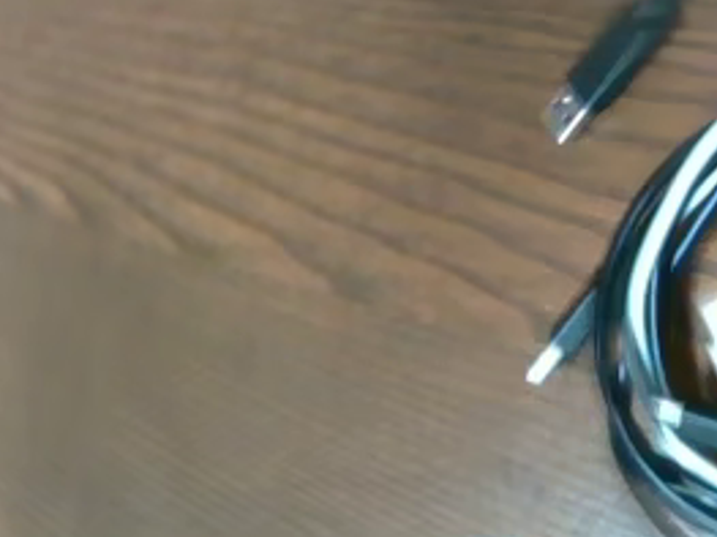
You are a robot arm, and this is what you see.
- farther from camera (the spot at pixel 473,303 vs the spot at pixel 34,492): The spot at pixel 34,492
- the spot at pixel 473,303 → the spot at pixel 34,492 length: 25.7 centimetres
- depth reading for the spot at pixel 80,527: 39.0 centimetres
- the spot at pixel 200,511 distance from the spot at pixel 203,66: 17.2 centimetres
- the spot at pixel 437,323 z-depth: 26.9 centimetres
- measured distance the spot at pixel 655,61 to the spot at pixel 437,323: 9.8 centimetres
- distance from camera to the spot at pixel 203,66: 36.0 centimetres
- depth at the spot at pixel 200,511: 33.7 centimetres
